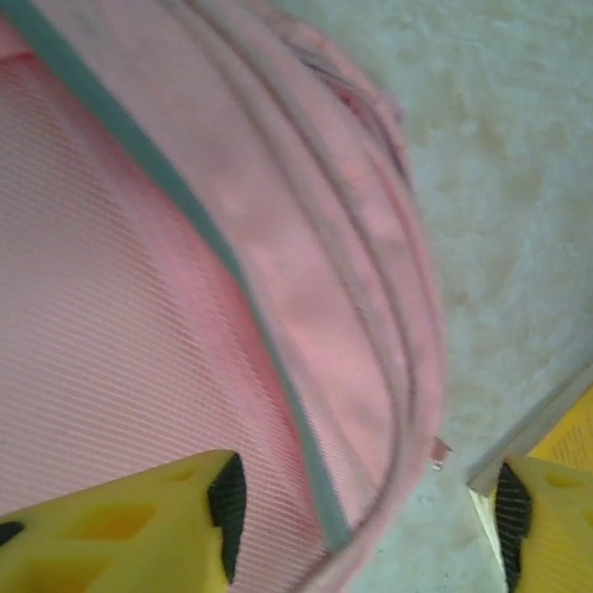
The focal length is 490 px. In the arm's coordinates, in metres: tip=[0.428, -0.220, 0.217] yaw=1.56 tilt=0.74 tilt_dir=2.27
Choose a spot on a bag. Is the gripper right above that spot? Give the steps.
Bag: pixel (206, 278)
Going straight down, the gripper lands at: (239, 409)
Offset right in the image: about -0.010 m
Offset up in the image: about 0.041 m
Image right, in the arm's axes = (cos(yaw), sin(yaw)) = (cos(1.56), sin(1.56)) = (0.011, 1.000)
Image up, in the arm's axes = (-sin(yaw), cos(yaw)) = (-1.000, 0.011)
Move = offset right * image right + offset up * image up = -0.010 * (0.011, 1.000) + 0.041 * (-1.000, 0.011) = (-0.041, -0.010) m
Target = tip + move = (0.428, -0.220) + (-0.041, -0.010) = (0.387, -0.230) m
Distance to move = sqrt((-0.041)^2 + (-0.010)^2) = 0.042 m
Lined up (within 0.02 m)? 0.042 >= 0.02, so no
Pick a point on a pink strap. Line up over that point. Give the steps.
Pink strap: pixel (0, 42)
Going straight down, the gripper lands at: (239, 409)
Offset right in the image: about -0.062 m
Offset up in the image: about 0.102 m
Image right, in the arm's axes = (cos(yaw), sin(yaw)) = (cos(1.56), sin(1.56)) = (0.011, 1.000)
Image up, in the arm's axes = (-sin(yaw), cos(yaw)) = (-1.000, 0.011)
Move = offset right * image right + offset up * image up = -0.062 * (0.011, 1.000) + 0.102 * (-1.000, 0.011) = (-0.103, -0.061) m
Target = tip + move = (0.428, -0.220) + (-0.103, -0.061) = (0.325, -0.281) m
Distance to move = sqrt((-0.103)^2 + (-0.061)^2) = 0.120 m
Lined up already (within 0.02 m)? 0.120 >= 0.02, so no
